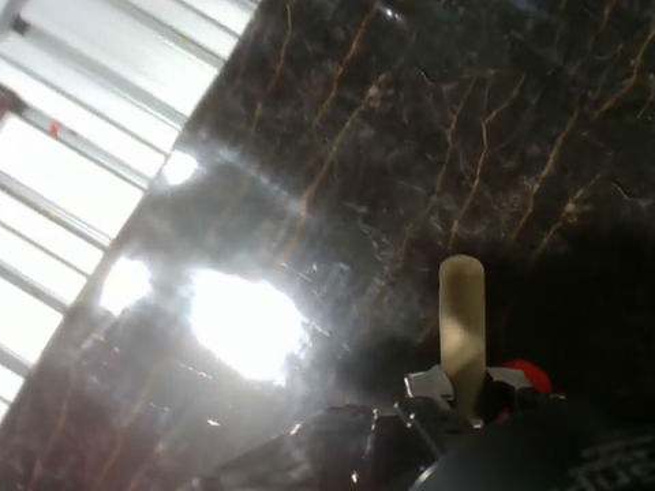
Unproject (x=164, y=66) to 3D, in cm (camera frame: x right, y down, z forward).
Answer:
(-10.5, -11.6, 40.9)

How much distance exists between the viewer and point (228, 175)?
0.399 m

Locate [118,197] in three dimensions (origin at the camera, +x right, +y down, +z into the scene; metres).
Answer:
(-0.132, -0.031, 0.400)

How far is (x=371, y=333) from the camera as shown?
38.8cm

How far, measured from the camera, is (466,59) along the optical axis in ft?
1.320

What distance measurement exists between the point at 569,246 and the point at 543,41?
136 mm

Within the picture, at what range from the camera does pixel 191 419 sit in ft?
1.263

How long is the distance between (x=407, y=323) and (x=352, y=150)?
117mm

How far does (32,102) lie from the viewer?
40.7cm

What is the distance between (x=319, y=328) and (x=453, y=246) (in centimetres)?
10.0

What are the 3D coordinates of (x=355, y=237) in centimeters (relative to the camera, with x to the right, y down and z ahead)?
(1.8, -0.5, 39.4)

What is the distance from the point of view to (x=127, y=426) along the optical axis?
385mm

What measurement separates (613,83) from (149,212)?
31.2cm

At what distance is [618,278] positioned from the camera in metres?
0.389

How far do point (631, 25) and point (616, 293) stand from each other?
17.8 centimetres

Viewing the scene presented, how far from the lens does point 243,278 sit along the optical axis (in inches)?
15.45

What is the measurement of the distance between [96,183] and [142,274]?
0.216ft

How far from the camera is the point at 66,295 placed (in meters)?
0.394
